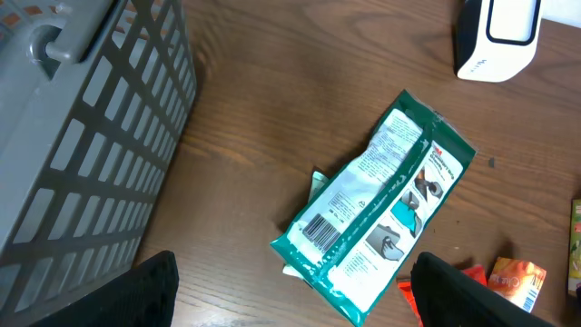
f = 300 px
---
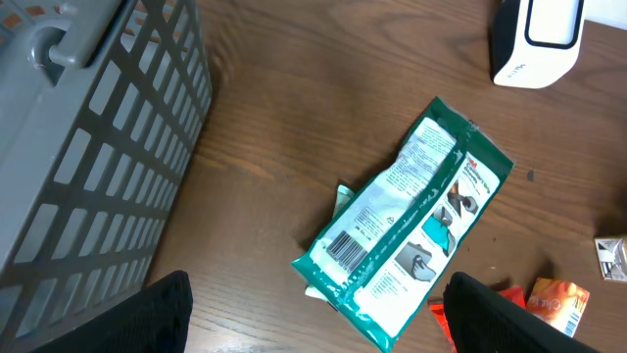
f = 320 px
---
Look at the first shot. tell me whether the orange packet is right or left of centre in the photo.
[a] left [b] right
b
